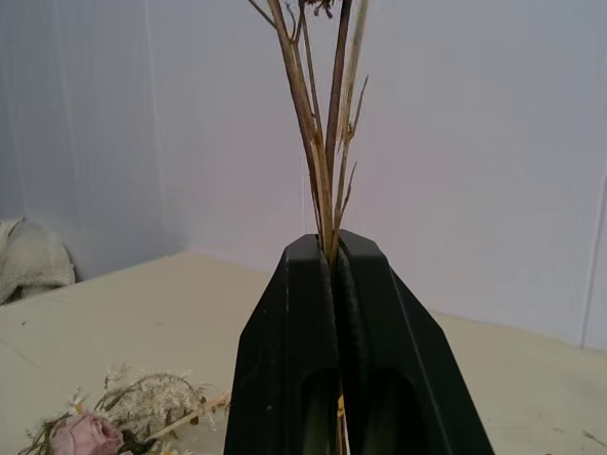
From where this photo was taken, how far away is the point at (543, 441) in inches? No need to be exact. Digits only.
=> 14
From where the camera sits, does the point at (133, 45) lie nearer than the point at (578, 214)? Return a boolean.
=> False
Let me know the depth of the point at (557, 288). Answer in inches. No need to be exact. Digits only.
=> 19
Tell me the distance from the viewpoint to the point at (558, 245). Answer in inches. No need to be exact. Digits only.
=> 19
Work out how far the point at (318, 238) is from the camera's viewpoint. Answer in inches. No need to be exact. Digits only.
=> 3
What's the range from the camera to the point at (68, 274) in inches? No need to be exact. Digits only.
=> 46
